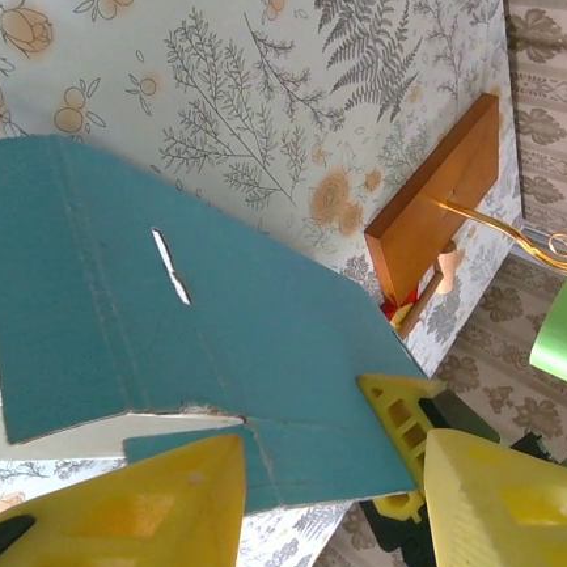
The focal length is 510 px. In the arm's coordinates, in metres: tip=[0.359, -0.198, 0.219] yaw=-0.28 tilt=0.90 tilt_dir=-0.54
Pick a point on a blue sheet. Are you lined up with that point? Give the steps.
Blue sheet: pixel (165, 310)
Spot straight below the gripper: (78, 272)
Offset right in the picture ~ 0.016 m
Offset up in the picture ~ -0.019 m
Picture right, in the arm's axes = (cos(yaw), sin(yaw)) = (cos(-0.28), sin(-0.28)) = (0.961, -0.276)
Picture up, in the arm's axes = (-sin(yaw), cos(yaw)) = (0.276, 0.961)
Move = offset right * picture right + offset up * picture up = 0.016 * (0.961, -0.276) + (-0.019) * (0.276, 0.961) = (0.010, -0.023) m
New position = tip + move = (0.359, -0.198) + (0.010, -0.023) = (0.369, -0.221) m
Length of the move = sqrt(0.010**2 + (-0.023)**2) = 0.025 m
Lined up (within 0.02 m)? 0.025 >= 0.02, so no
